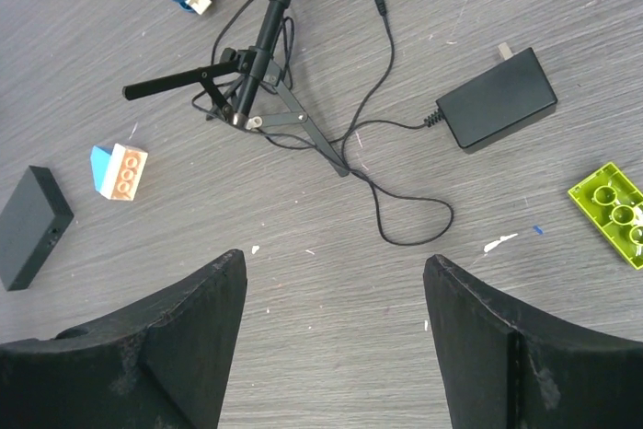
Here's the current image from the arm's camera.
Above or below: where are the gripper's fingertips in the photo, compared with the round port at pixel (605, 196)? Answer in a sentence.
The gripper's fingertips appear below the round port at pixel (605, 196) in the photo.
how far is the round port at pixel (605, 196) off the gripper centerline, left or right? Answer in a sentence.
That's 17.9 centimetres to the right.
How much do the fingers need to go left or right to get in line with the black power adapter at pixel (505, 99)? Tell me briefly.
11.8 centimetres to the right, more or less.
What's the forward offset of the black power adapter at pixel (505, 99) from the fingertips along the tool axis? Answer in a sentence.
That'd be 15.6 centimetres.
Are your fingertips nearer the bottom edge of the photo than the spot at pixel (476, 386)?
No.
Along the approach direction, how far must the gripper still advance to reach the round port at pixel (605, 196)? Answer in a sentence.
The round port at pixel (605, 196) is 9.4 centimetres ahead.
